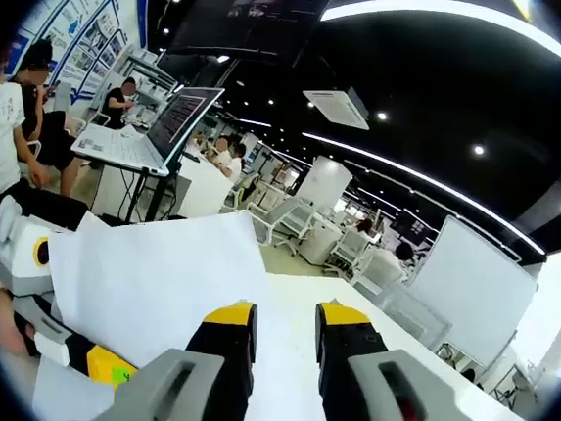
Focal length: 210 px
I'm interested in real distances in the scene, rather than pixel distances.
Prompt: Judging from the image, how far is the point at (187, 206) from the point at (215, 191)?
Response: ~31.1 centimetres

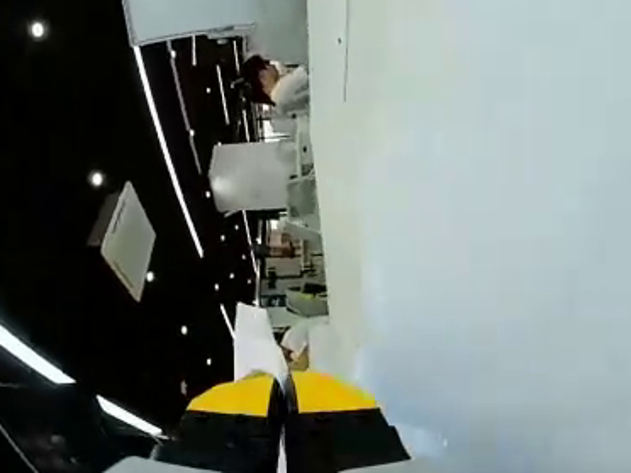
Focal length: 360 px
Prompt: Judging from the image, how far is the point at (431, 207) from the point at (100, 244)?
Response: ~344.8 centimetres

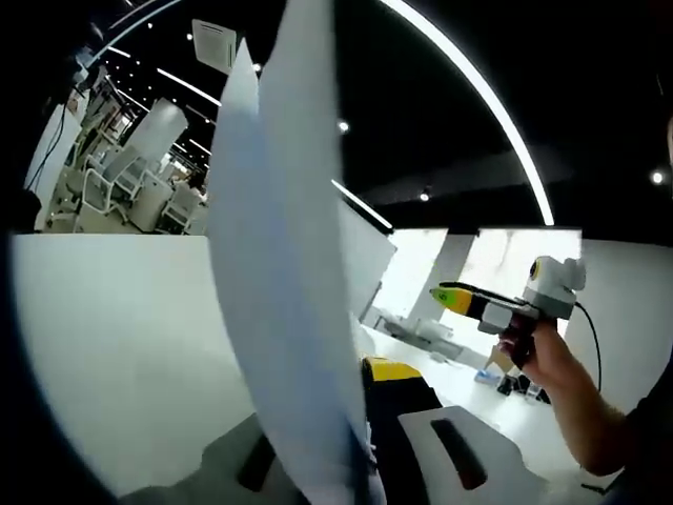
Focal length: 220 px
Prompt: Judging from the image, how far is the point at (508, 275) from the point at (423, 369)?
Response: ~250.6 centimetres

